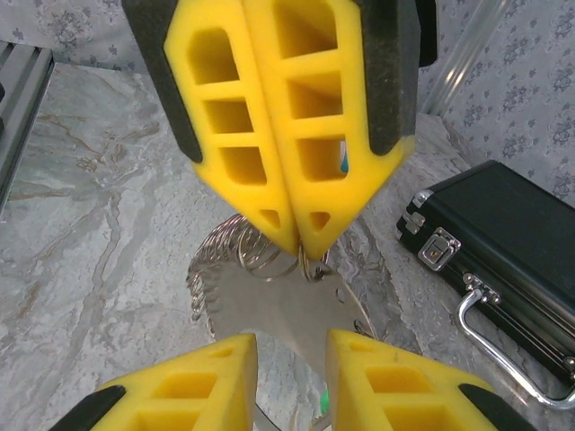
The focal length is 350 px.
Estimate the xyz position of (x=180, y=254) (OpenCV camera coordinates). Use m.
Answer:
(-0.089, 0.032, 0.286)

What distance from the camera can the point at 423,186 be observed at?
1.614 ft

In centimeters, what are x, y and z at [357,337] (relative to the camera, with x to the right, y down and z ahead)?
(1.7, 2.9, 8.5)

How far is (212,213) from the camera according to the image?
1.093ft

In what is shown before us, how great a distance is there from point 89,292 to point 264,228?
20.8 cm

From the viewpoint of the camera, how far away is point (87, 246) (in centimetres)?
26.8

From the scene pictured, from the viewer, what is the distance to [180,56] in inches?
2.60

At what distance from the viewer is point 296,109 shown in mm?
66

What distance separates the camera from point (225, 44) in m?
0.065

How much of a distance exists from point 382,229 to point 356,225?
0.104 feet

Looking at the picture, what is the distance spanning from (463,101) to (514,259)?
0.551 m

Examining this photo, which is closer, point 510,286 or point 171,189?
point 510,286

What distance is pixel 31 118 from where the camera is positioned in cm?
36.9

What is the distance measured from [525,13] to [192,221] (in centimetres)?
69.8

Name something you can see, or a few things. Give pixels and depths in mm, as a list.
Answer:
- black case (504, 224): 338 mm

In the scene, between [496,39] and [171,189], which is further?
[496,39]

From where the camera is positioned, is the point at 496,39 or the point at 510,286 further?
the point at 496,39

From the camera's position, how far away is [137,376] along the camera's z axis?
0.227 ft
